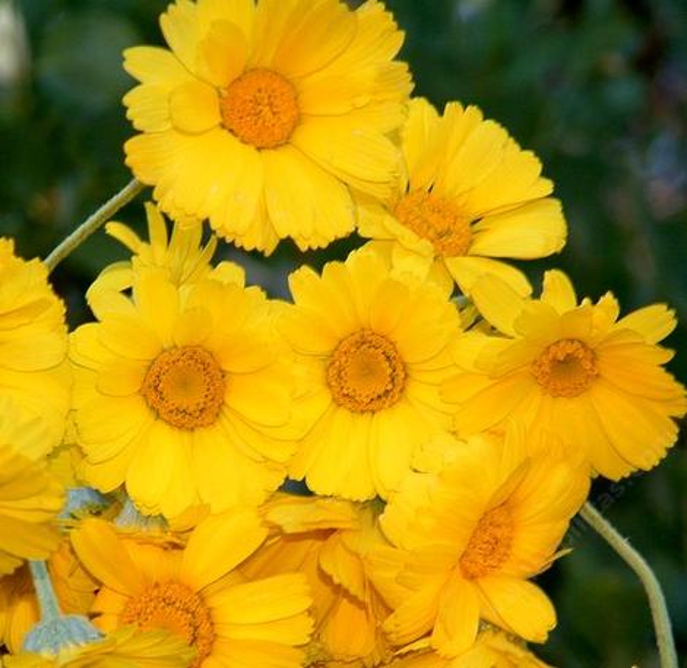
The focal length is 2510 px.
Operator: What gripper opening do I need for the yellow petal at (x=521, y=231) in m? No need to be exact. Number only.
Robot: 0.01
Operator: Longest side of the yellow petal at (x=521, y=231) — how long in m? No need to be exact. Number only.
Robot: 0.02
